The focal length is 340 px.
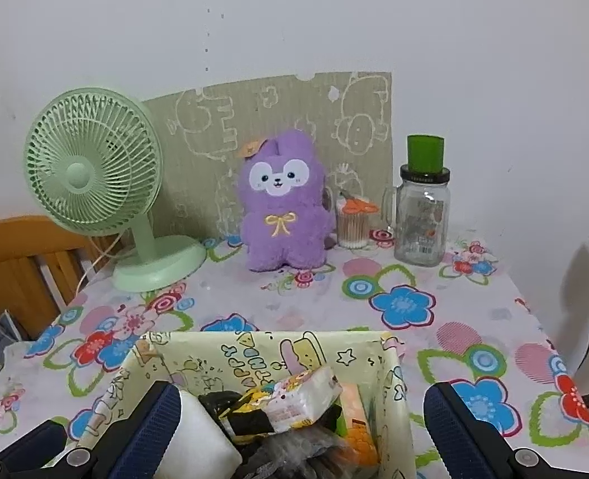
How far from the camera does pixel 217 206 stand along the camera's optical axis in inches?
25.01

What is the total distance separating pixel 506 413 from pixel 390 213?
1.351 ft

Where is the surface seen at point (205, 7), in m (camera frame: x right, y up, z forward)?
(-0.149, 0.403, 0.478)

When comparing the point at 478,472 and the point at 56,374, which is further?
the point at 56,374

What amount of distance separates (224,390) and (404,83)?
52.0 cm

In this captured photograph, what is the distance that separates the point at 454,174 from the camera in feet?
1.851

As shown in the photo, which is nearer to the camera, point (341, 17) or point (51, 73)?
point (341, 17)

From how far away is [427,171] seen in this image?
17.13 inches

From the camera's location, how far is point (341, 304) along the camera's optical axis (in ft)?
1.387

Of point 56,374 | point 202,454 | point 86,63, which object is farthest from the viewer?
point 86,63

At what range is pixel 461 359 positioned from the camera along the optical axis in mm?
311

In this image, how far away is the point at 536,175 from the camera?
0.538m

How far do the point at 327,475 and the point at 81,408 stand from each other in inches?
11.38

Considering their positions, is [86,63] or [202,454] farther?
[86,63]

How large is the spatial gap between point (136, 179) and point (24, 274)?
61.5 cm

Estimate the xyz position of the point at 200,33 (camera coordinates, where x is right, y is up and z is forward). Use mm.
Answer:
(-158, 358, 500)

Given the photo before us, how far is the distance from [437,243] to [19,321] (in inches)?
44.16

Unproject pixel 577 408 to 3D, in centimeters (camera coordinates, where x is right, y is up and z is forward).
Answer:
(27.9, -15.1, 22.0)

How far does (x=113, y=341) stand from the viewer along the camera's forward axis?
0.394 metres

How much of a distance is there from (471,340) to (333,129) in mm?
393

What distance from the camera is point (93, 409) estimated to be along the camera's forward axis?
28.8 cm

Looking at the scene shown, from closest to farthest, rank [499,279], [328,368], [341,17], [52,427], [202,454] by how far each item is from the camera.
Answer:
[52,427], [202,454], [328,368], [499,279], [341,17]

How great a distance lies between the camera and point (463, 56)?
1.556 feet
